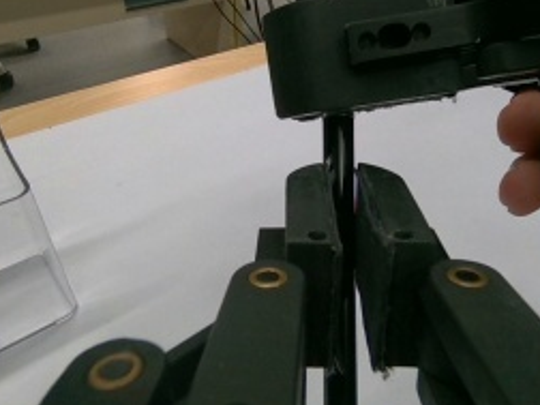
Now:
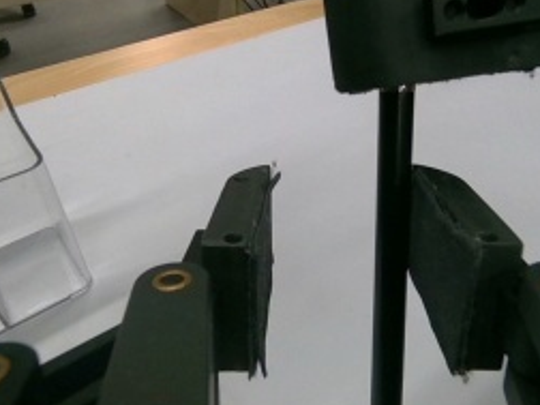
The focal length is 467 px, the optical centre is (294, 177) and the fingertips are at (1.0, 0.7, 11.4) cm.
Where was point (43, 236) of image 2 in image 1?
[31, 264]
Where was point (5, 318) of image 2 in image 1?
out of view
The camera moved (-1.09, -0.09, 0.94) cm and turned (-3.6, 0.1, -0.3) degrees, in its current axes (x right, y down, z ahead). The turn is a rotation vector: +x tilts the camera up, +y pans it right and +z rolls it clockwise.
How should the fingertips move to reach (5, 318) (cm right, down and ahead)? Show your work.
Match in image 1: out of view, so can't triangulate
Estimated depth ≈ 22.1 cm
Right of the camera ≈ -13.9 cm
Down from the camera ≈ 6.7 cm
From the fingertips = (right, down, depth) - fingertips = (-13.9, 6.7, 22.1) - (1.0, 0.7, 11.4) = (-14.9, 6.0, 10.7) cm
Would the fingertips close on that exact spot? no
